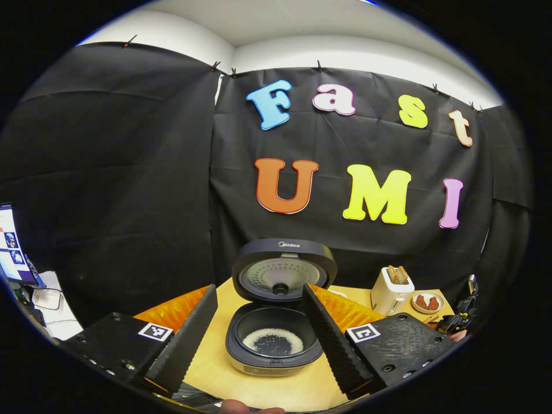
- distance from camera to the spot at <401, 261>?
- around 78.5 cm
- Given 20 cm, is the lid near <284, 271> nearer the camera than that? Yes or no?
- no
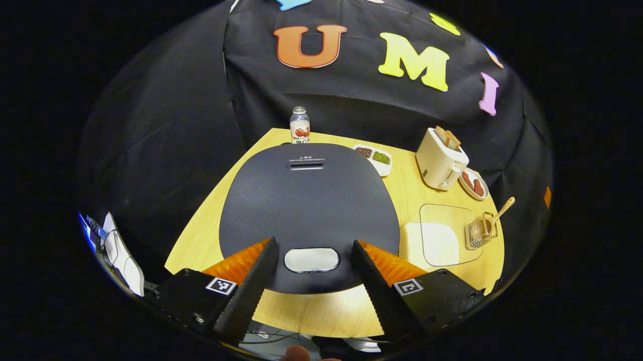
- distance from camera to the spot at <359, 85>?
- around 53.9 cm
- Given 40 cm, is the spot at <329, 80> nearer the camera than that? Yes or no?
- no
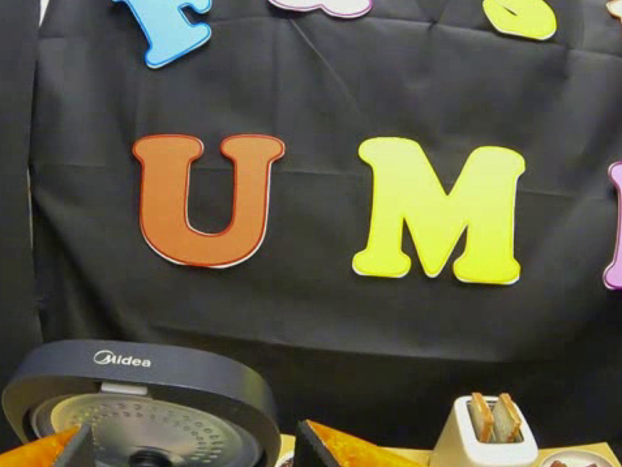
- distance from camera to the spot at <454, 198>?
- around 82.5 cm
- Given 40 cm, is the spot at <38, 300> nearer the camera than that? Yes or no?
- no
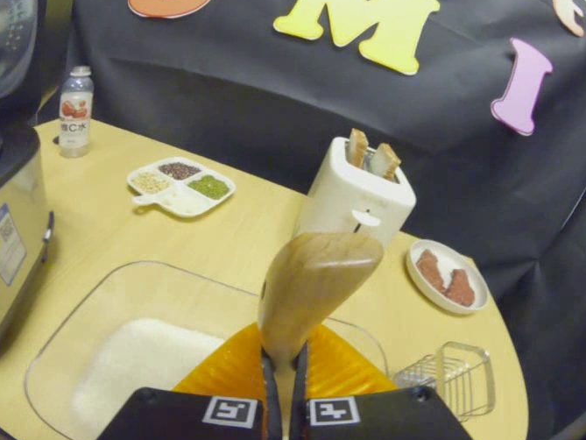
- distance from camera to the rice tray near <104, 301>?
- around 24.1 cm
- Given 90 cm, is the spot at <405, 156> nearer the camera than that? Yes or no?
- yes
